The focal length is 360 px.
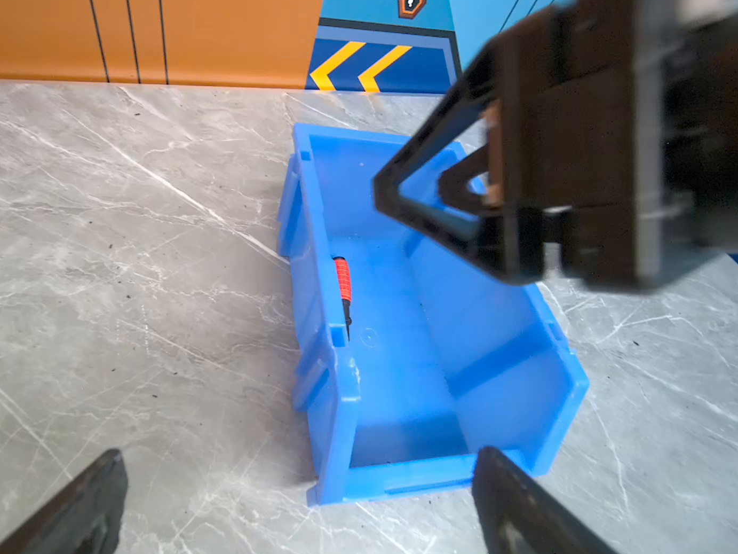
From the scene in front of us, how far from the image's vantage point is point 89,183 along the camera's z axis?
301mm

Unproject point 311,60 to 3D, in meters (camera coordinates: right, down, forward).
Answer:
(-0.087, -0.298, 0.512)

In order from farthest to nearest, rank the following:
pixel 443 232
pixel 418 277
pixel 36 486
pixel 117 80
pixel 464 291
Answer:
pixel 117 80 → pixel 418 277 → pixel 464 291 → pixel 36 486 → pixel 443 232

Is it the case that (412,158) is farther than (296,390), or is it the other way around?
(296,390)

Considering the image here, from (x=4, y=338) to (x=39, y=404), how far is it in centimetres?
5.6

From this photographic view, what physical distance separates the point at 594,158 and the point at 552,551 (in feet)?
0.253

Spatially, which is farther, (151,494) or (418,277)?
(418,277)

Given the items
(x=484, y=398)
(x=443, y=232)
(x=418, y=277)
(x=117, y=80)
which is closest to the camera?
(x=443, y=232)

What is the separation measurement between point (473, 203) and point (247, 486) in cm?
21.6

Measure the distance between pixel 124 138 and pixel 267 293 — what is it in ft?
0.766

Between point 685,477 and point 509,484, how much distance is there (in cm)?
39.1

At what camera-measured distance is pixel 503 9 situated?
0.594 metres

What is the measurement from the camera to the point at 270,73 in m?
0.501

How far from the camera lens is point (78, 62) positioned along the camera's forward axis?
1.229ft

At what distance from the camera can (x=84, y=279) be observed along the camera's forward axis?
0.257 metres

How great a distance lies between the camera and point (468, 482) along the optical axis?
0.816 ft

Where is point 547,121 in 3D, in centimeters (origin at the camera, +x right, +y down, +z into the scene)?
(4.4, -3.7, 9.8)

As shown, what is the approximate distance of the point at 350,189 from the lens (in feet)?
1.075

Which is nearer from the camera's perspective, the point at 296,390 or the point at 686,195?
the point at 686,195

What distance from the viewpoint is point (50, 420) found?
0.206m

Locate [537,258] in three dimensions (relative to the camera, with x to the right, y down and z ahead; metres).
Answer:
(0.049, -0.006, 0.119)

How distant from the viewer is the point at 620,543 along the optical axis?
0.318 m

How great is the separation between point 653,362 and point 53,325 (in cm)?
57.1
